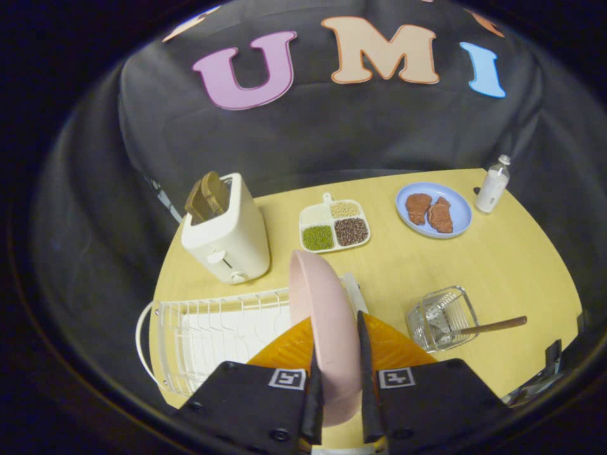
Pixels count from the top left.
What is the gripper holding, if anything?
The gripper is holding a pale pink plate on its edge.
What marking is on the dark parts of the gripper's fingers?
Each finger has a small black-and-white square marker on it.
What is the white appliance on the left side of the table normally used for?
Toasting bread
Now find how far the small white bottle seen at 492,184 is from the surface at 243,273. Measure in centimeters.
about 65.5cm
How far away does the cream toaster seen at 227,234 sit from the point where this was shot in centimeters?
about 34.1cm
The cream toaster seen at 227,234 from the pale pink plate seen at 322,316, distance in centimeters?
about 28.6cm
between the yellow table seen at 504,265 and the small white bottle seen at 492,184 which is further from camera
the small white bottle
